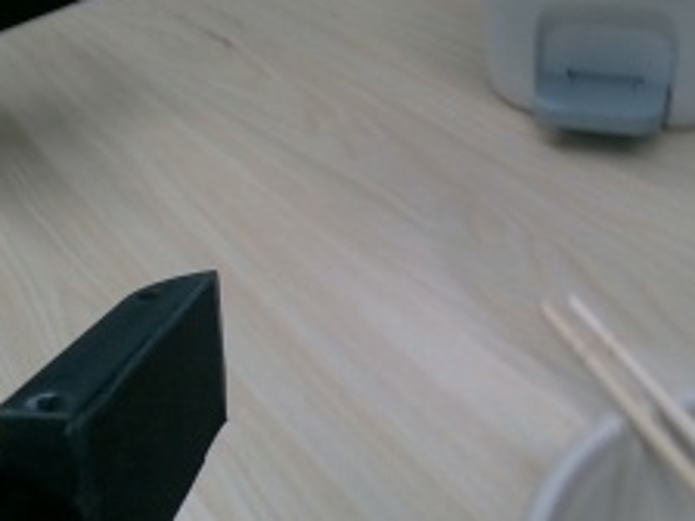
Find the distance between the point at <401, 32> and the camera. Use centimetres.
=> 49.8 cm
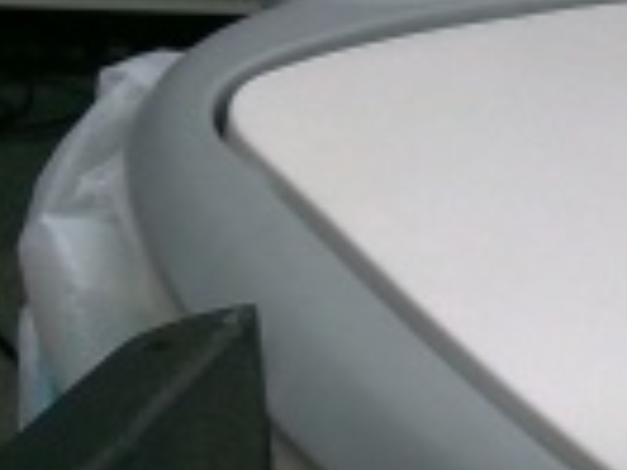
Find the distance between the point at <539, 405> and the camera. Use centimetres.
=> 9.7 cm
